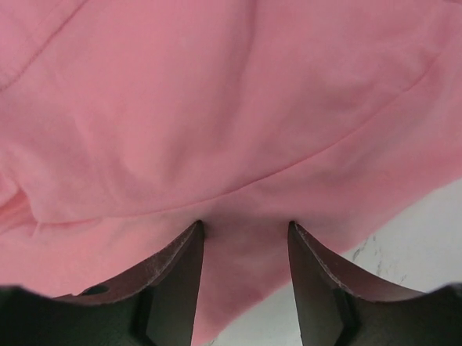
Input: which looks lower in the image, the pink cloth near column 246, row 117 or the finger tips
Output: the finger tips
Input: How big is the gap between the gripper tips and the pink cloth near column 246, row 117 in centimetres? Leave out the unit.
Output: 5
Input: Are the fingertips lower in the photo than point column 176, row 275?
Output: no
